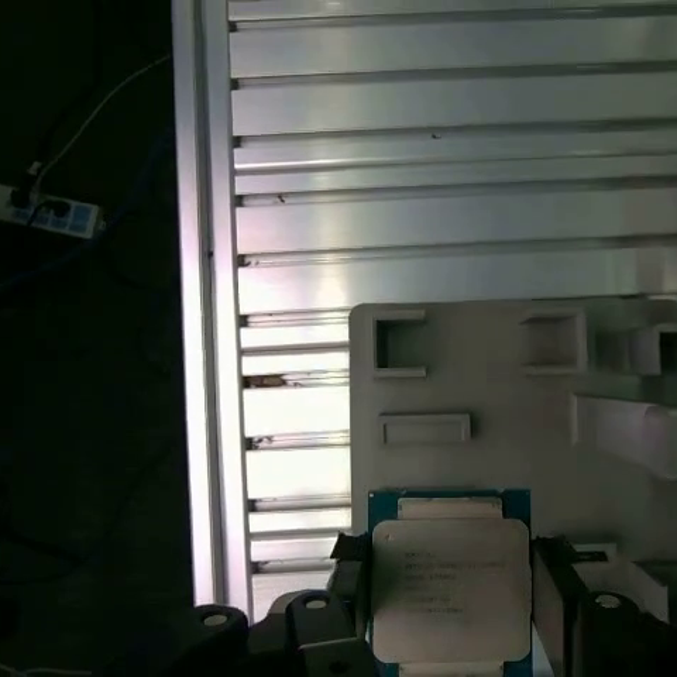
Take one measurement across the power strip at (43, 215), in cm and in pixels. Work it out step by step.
Real size ~ 7.3 cm
Endpoints: (41, 229), (48, 195)
Size in pixels = sqrt((48 - 41)**2 + (229 - 195)**2) = 35 px
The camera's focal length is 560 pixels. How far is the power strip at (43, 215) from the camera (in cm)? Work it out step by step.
Distance = focal length * real size / size in pixels = 560 * 7.3 / 35 = 116.8 cm
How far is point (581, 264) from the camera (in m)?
0.368
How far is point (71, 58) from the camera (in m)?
1.191
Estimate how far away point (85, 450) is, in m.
1.152
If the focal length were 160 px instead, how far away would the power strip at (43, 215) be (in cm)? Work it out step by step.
Distance = focal length * real size / size in pixels = 160 * 7.3 / 35 = 33.4 cm
